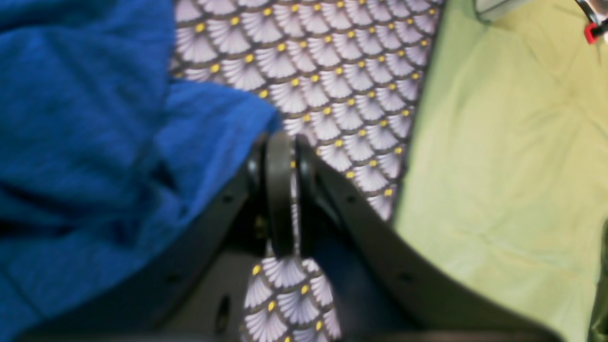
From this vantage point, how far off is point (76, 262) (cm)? 15.4
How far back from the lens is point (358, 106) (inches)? 10.4
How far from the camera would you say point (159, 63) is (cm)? 18.3
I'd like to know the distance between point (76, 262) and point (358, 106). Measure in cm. 23.1
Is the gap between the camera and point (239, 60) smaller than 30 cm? Yep
